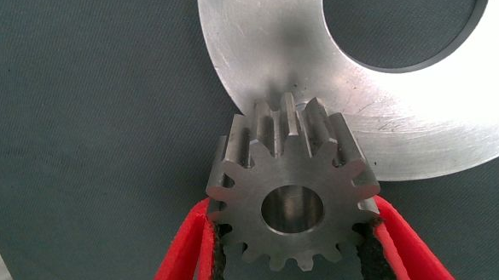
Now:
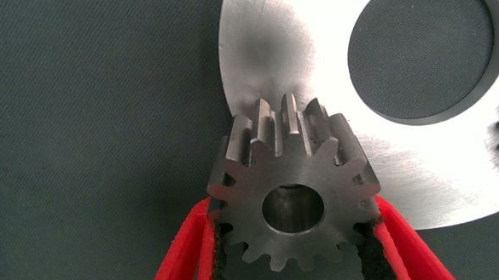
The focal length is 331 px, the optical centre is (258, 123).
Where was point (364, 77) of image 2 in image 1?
[347, 33]
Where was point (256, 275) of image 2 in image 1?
hidden
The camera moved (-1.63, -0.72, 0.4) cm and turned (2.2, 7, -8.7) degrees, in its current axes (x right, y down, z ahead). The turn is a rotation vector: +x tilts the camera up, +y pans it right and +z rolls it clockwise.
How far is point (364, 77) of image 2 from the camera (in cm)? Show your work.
In image 1: (347, 33)
Lens distortion: small
Corrected for the turn = (347, 33) rotated by (-2.2, -7, 8.7) degrees = (315, 60)
Shift in x = 315 - 364 = -49 px
Pixels from centre = 315 - 258 = 57 px
Depth = (focal length * move right - pixels from centre * move ahead) / shift = (331 * (-1.63) - 57 * 0.4) / (-49) = (-539.53 - 22.8) / (-49) = -562.33 / (-49) = 11.5 cm
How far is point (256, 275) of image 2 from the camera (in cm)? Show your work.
In image 1: hidden, so can't triangulate
Depth by eye ~ 14.7 cm
